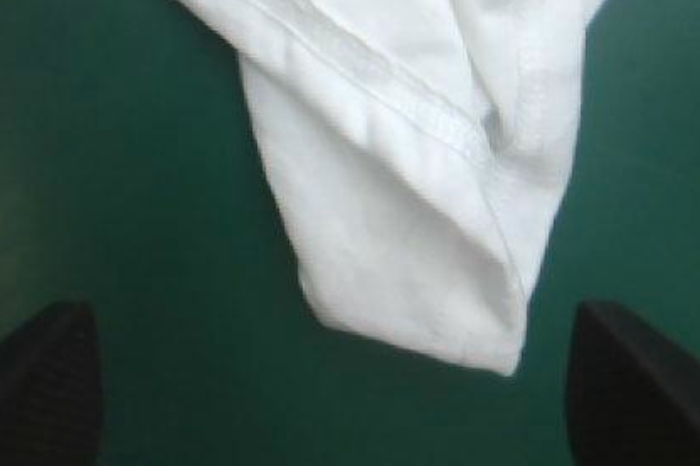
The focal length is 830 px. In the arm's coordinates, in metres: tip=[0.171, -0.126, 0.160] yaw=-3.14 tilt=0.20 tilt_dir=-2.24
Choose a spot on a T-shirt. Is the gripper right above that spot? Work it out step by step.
T-shirt: pixel (391, 32)
Spot straight below the gripper: (299, 217)
Gap right in the image ≈ 0.021 m
Gap up in the image ≈ 0.041 m
Image right, in the arm's axes = (cos(yaw), sin(yaw)) = (cos(-3.14), sin(-3.14)) = (-1.000, -0.002)
Image up, in the arm's axes = (-sin(yaw), cos(yaw)) = (0.002, -1.000)
Move = gap right × image right + gap up × image up = 0.021 × (-1.000, -0.002) + 0.041 × (0.002, -1.000) = (-0.021, -0.041) m
New position = tip + move = (0.171, -0.126) + (-0.021, -0.041) = (0.150, -0.167) m
Length of the move = √((-0.021)² + (-0.041)²) = 0.046 m
Lined up (within 0.02 m)? 0.046 ≥ 0.02, so no
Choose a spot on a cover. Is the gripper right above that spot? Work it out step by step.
Cover: pixel (357, 158)
Spot straight below the gripper: (299, 217)
Gap right in the image ≈ 0.013 m
Gap up in the image ≈ 0.013 m
Image right, in the arm's axes = (cos(yaw), sin(yaw)) = (cos(-3.14), sin(-3.14)) = (-1.000, -0.002)
Image up, in the arm's axes = (-sin(yaw), cos(yaw)) = (0.002, -1.000)
Move = gap right × image right + gap up × image up = 0.013 × (-1.000, -0.002) + 0.013 × (0.002, -1.000) = (-0.013, -0.013) m
New position = tip + move = (0.171, -0.126) + (-0.013, -0.013) = (0.158, -0.139) m
Length of the move = √((-0.013)² + (-0.013)²) = 0.018 m
Lined up (within 0.02 m)? 0.018 < 0.02, so yes
